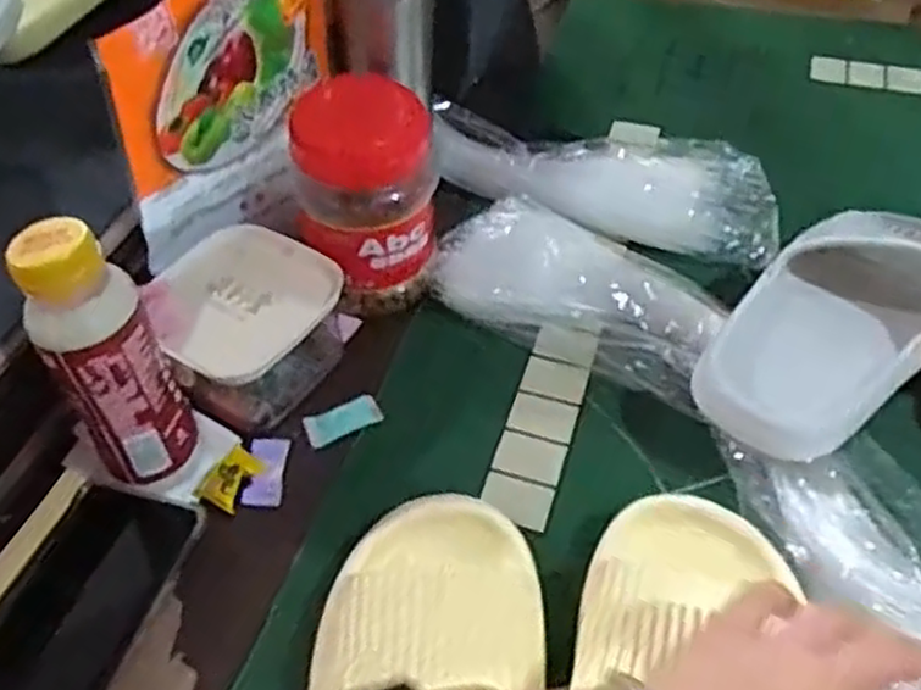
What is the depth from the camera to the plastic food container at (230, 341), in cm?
57.3
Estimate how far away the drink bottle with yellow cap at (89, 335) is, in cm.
47.5
